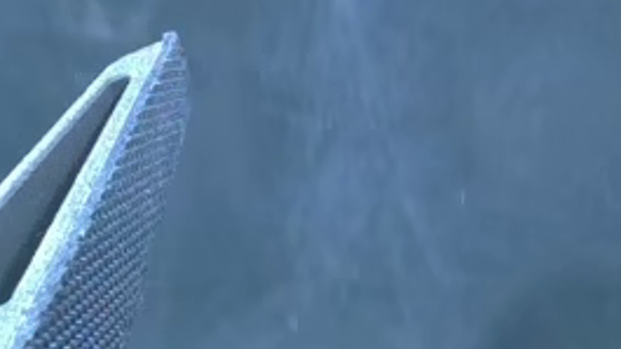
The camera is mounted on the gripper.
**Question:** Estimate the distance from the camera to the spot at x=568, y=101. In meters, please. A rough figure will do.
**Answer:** 0.34 m

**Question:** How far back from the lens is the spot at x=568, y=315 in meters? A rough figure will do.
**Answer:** 0.33 m

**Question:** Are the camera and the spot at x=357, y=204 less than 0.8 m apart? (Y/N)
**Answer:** Y

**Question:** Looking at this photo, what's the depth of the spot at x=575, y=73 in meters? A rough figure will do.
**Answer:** 0.34 m

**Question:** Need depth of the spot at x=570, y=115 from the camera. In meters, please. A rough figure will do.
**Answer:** 0.34 m

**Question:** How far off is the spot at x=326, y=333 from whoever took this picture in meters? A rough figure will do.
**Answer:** 0.35 m

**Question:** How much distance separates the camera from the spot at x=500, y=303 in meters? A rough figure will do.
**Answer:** 0.34 m

